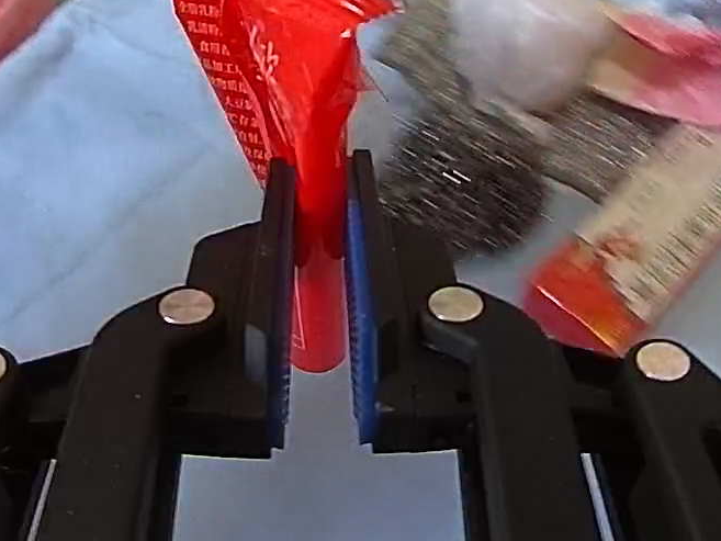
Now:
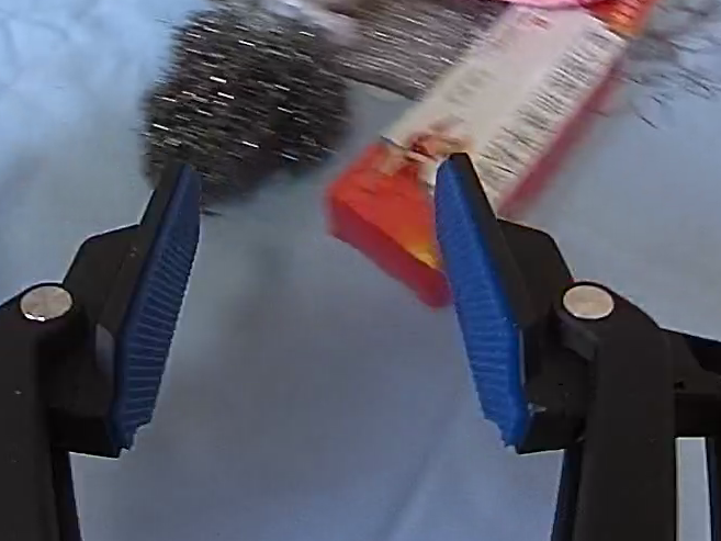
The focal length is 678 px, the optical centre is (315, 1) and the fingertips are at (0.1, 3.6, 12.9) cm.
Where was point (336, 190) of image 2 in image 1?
[535, 277]
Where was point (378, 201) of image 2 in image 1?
[572, 290]
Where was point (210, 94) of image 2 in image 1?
[438, 189]
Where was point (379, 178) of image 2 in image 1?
[573, 270]
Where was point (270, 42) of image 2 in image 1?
[493, 147]
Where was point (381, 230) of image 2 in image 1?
[574, 316]
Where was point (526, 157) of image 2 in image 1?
[688, 261]
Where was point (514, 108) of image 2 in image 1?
[679, 216]
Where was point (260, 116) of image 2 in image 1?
[476, 210]
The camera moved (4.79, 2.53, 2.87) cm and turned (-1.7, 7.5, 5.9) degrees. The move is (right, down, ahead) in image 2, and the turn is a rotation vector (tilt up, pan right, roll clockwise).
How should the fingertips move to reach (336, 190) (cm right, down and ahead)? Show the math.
In image 1: (535, 277)
Lens distortion: too large to triangulate
Estimated depth ≈ 17.9 cm
Right of the camera = (x - centre x) * depth / focal length = (336 - 315) * 17.9 / 678 = 0.6 cm
Down from the camera = (y - centre y) * depth / focal length = (190 - 1) * 17.9 / 678 = 5.0 cm
Offset = (right, down, depth) - fingertips = (0.6, 5.0, 17.9) - (0.1, 3.6, 12.9) = (0.5, 1.4, 5.0) cm
Between the fingers? no
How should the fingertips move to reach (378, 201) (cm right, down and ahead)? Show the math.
In image 1: (572, 290)
Lens distortion: too large to triangulate
Estimated depth ≈ 17.5 cm
Right of the camera ≈ 1.7 cm
Down from the camera ≈ 5.3 cm
Offset = (right, down, depth) - fingertips = (1.7, 5.3, 17.5) - (0.1, 3.6, 12.9) = (1.6, 1.7, 4.6) cm
Between the fingers? no
